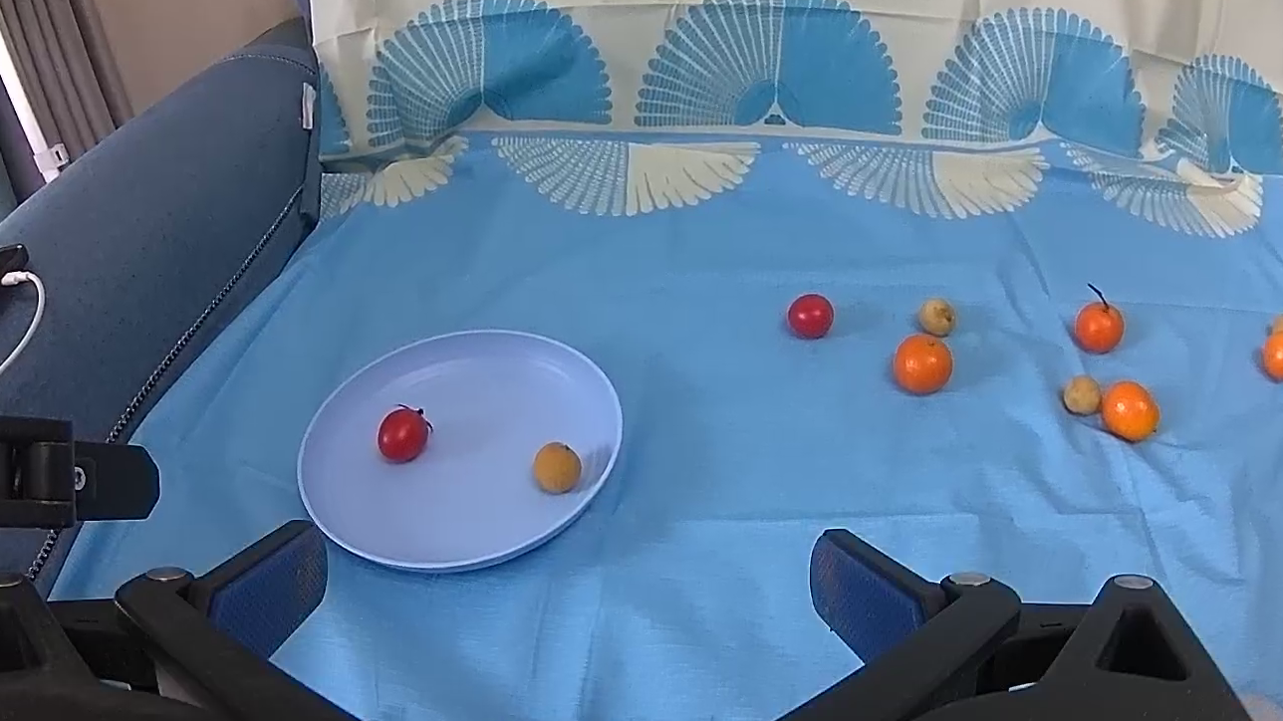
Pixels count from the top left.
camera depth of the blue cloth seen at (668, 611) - 35.0 centimetres
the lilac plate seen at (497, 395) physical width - 19.5 centimetres
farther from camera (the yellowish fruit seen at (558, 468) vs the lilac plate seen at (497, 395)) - the lilac plate
